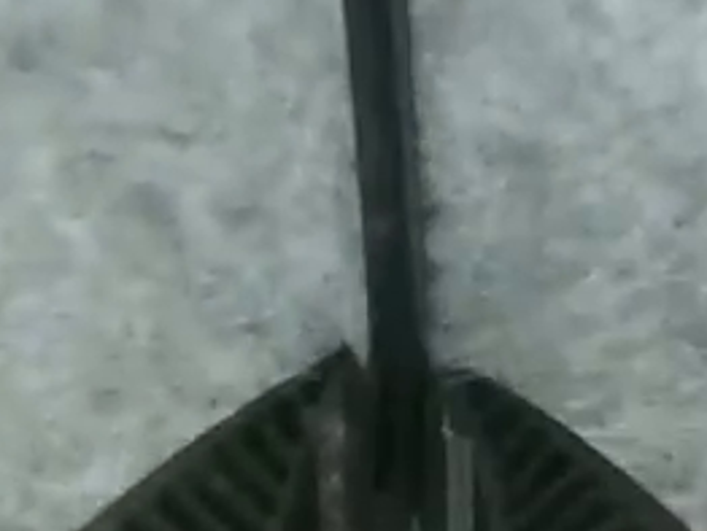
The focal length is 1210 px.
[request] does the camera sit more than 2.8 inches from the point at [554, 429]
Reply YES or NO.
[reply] YES.
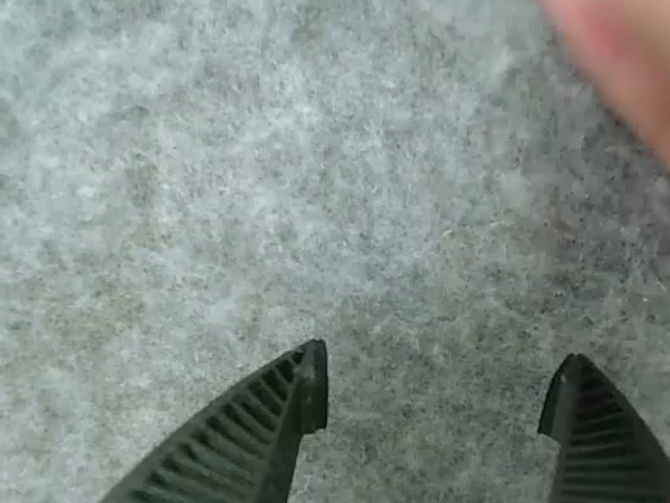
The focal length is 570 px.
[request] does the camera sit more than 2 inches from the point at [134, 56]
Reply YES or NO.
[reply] YES.
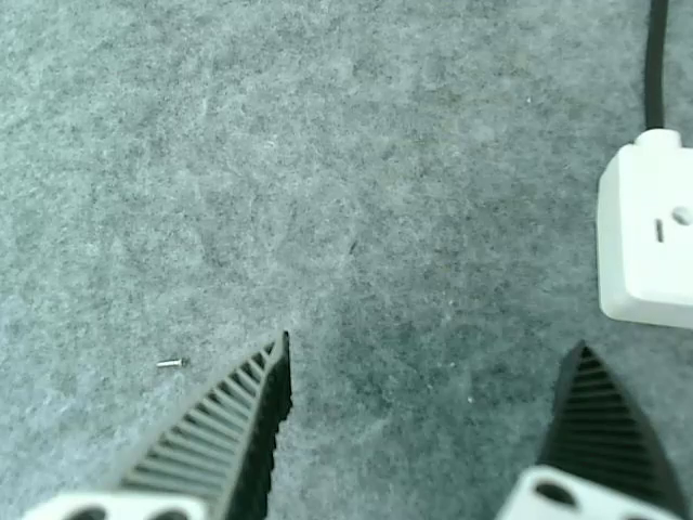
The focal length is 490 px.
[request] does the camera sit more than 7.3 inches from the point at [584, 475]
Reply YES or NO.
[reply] NO.
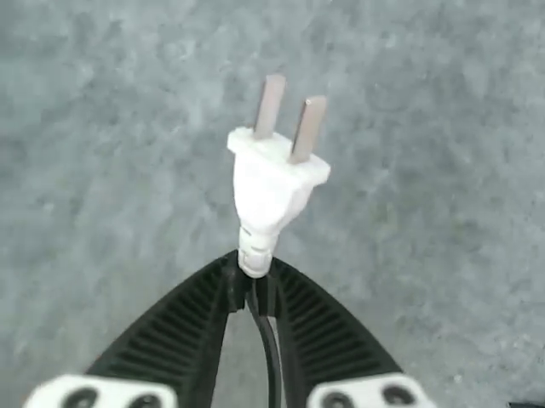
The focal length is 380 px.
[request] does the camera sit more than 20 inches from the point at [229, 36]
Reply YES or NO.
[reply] NO.
